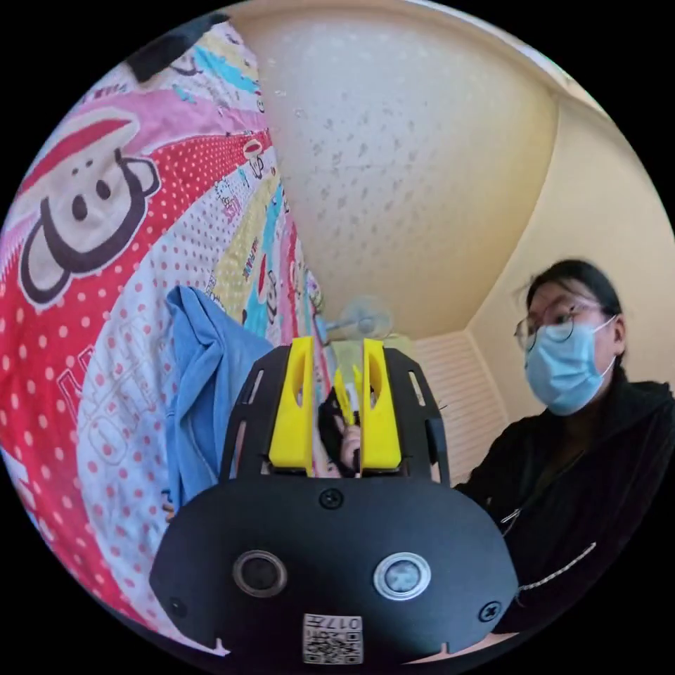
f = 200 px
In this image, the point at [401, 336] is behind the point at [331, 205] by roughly 1.55 m.
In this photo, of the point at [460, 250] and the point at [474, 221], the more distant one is the point at [460, 250].
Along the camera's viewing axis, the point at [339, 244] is 1.42 m out.
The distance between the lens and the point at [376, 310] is 1.52 m.
